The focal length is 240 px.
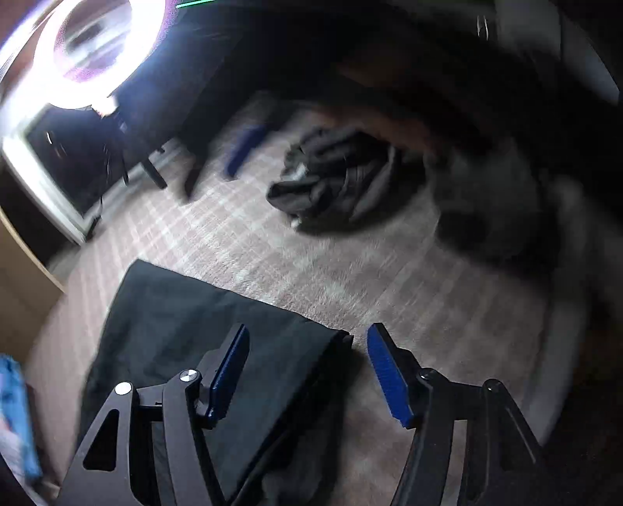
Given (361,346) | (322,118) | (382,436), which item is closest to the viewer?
(322,118)

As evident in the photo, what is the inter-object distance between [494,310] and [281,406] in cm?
19.5

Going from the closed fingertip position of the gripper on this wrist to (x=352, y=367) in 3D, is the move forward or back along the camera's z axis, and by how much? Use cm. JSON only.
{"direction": "forward", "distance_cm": 3.7}

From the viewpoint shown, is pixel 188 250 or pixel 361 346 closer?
pixel 361 346

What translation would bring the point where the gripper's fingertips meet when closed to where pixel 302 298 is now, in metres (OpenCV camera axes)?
(-0.005, -0.004, 0.075)

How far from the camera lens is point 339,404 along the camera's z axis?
6.04 inches

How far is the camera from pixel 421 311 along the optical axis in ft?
0.59

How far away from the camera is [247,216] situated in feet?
0.90

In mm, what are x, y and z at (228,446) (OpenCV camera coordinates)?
(-64, 145, 141)

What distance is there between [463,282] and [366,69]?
0.611 feet

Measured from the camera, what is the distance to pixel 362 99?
8.7 cm

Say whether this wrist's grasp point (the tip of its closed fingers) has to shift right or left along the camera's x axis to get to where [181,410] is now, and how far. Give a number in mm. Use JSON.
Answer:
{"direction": "left", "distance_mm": 38}

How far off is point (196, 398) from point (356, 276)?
166 mm

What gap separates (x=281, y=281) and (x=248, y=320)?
0.153 feet

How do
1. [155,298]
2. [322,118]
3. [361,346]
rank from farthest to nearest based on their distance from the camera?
[155,298] → [361,346] → [322,118]

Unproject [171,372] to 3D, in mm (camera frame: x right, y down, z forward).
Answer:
(-131, 104, 185)

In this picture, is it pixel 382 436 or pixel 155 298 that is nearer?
pixel 382 436

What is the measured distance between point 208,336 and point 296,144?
261 mm

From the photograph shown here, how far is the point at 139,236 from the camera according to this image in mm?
310

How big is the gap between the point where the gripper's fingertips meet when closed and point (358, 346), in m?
0.07

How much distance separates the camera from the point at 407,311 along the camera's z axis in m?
0.18

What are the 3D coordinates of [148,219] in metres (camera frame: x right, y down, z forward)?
(-0.263, -0.072, 0.327)

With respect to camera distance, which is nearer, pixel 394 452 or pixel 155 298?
pixel 394 452

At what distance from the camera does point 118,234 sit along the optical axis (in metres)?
0.33

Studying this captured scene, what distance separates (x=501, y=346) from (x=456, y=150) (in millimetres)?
167

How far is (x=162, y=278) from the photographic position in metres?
0.24

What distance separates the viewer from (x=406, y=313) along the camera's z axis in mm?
181
